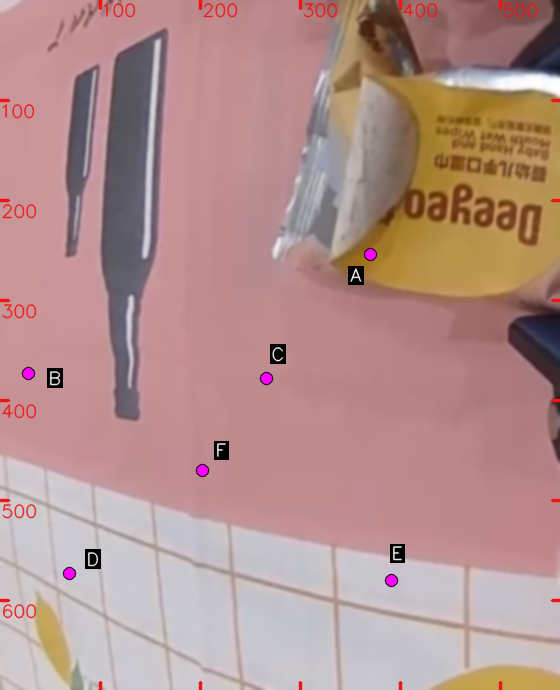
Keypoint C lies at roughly 23 centimeters from the camera.
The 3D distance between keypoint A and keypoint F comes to 15 centimeters.
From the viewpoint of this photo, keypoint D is 33 centimeters away.
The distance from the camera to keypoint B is 36 centimeters.
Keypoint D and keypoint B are 11 centimeters apart.
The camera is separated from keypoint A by 14 centimeters.
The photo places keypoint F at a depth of 26 centimeters.
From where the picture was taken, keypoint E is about 20 centimeters away.
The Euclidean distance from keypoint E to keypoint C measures 8 centimeters.
